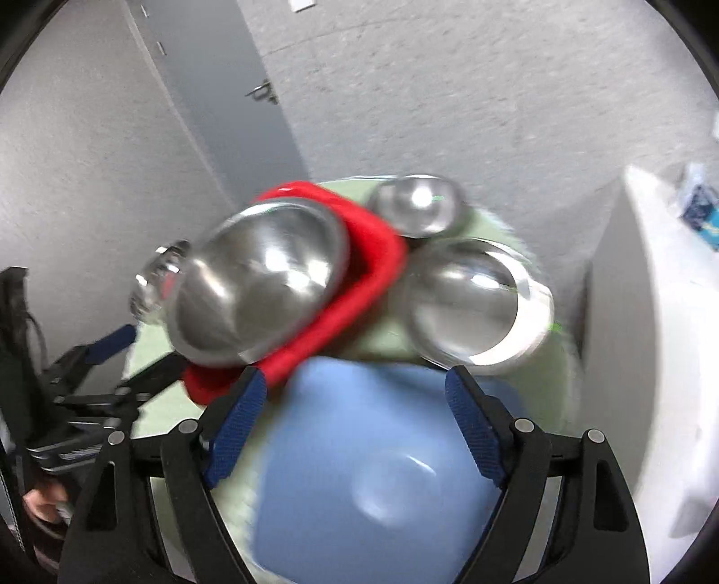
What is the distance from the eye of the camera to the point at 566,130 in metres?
0.470

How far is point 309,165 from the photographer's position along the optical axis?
1.086m

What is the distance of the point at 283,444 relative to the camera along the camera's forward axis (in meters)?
0.184

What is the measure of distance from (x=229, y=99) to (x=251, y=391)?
1464 mm

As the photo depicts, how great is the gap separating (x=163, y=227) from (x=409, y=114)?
1568 millimetres

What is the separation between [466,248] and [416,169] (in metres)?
0.738

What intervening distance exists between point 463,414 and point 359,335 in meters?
0.188

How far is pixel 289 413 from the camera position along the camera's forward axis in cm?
19.6

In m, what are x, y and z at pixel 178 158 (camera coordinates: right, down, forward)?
(-1.112, -0.847, 1.342)

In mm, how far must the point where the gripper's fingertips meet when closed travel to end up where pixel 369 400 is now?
70

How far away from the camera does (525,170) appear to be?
644mm

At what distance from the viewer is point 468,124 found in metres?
0.635

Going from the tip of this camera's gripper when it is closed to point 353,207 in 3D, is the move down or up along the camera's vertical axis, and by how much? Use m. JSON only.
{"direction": "up", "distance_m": 0.125}

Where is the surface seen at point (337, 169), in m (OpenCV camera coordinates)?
(-0.068, -0.497, 1.035)

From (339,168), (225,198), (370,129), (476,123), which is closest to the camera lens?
(476,123)

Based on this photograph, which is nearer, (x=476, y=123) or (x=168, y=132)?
(x=476, y=123)

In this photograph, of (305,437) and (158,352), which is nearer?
(305,437)

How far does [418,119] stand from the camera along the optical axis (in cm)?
70.6

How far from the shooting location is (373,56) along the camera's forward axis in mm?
588

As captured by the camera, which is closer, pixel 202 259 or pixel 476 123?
pixel 202 259

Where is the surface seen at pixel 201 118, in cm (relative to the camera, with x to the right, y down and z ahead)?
(-90.5, -102.9, 120.9)

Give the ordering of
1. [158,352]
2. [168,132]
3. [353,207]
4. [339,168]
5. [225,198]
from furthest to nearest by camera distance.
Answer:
[225,198] → [168,132] → [339,168] → [158,352] → [353,207]

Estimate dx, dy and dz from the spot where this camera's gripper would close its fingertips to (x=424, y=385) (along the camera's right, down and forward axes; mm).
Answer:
(47, 27, 50)

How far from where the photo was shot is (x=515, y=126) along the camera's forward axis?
558 millimetres

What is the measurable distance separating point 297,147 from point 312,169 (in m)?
0.119

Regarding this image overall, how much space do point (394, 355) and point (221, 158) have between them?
175.4 cm

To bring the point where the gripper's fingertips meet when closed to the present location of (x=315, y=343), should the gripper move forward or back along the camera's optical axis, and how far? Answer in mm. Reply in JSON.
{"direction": "forward", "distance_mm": 81}
